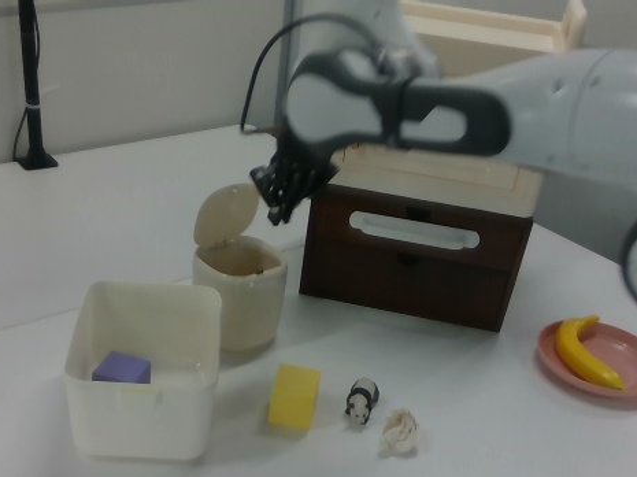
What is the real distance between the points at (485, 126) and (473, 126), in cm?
1.1
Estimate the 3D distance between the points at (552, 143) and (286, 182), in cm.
43.1
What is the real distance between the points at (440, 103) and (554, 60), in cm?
10.0
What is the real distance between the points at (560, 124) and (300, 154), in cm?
38.8
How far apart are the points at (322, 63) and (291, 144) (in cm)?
20.3
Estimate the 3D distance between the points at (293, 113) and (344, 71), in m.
0.069
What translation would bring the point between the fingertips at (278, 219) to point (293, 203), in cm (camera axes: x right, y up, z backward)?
2.0, 1.9, 2.5
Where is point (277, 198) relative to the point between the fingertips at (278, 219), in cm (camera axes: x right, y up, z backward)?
-0.3, 2.2, 5.2
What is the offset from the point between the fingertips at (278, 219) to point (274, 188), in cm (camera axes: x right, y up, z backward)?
-0.6, 3.6, 4.8
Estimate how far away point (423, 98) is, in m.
0.754
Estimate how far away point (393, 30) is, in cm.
87.4
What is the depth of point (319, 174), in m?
1.121
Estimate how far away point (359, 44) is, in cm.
90.1
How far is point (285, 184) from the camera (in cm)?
108.4
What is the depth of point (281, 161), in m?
1.048
